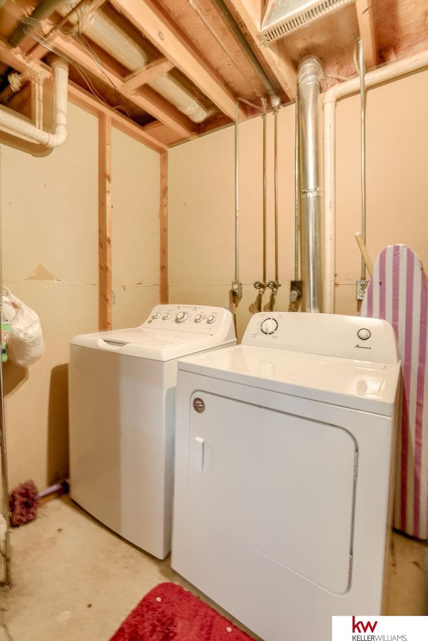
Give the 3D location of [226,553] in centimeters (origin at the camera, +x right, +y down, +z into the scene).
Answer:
(4, 81, 99)

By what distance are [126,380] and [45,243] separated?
918 millimetres

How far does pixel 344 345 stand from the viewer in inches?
48.0

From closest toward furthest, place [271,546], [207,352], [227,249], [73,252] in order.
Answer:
[271,546] < [207,352] < [73,252] < [227,249]

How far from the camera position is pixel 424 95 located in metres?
1.39

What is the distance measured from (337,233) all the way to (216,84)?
113 cm

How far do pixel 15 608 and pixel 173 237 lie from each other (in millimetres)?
2122

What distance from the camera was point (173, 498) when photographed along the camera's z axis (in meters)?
1.16

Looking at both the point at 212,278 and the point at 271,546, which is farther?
the point at 212,278

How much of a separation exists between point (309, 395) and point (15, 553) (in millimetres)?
1451

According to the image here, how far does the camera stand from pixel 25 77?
56.0 inches

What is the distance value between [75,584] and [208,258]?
1.84 metres

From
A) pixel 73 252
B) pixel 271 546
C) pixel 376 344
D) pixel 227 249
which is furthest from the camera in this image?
pixel 227 249

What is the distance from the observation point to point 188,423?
3.45 feet

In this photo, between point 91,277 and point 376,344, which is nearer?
point 376,344

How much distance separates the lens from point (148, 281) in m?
2.18

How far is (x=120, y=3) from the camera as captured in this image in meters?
1.13

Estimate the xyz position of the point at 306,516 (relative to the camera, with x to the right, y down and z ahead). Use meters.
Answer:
(0.26, 0.55, 0.81)

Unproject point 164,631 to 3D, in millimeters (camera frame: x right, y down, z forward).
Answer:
(-164, 1040, 957)

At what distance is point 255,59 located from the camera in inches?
59.6

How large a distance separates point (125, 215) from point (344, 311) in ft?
5.07

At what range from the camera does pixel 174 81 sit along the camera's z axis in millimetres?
1649

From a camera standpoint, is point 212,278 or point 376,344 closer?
point 376,344
